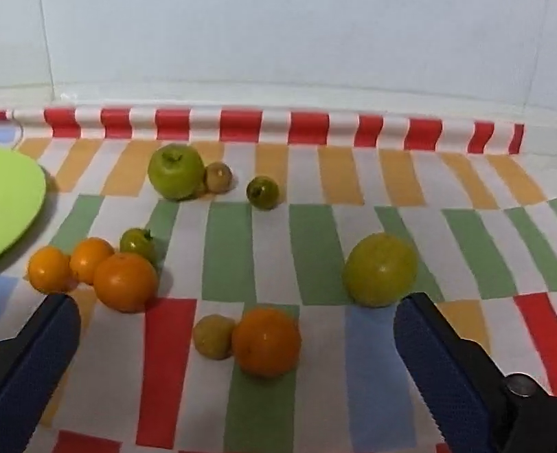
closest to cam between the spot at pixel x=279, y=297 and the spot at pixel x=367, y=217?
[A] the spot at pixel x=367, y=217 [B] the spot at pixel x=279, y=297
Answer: [B]
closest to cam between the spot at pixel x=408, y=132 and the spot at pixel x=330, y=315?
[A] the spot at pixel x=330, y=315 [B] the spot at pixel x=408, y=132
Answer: [A]
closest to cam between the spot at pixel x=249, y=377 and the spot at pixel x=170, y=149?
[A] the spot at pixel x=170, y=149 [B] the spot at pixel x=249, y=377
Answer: [B]
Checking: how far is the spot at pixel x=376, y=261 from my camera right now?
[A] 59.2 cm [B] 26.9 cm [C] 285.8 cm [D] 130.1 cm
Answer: [B]
